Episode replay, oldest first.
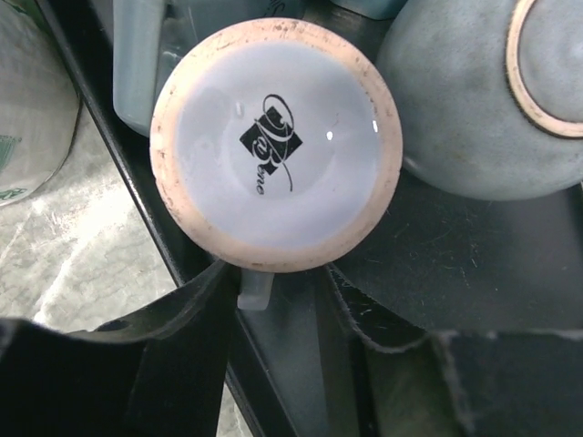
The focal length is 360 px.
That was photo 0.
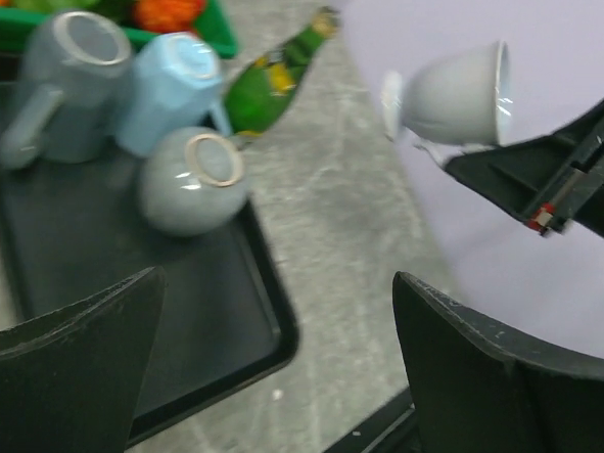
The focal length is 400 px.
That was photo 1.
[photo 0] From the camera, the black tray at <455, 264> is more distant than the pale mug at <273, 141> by 108 millimeters.
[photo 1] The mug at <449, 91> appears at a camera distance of 319 millimeters.
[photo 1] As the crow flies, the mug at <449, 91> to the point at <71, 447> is 327 millimeters.
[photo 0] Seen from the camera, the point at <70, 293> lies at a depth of 188 millimeters.
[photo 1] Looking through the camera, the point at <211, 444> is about 340 millimeters away.
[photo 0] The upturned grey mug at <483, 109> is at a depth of 110 millimeters.
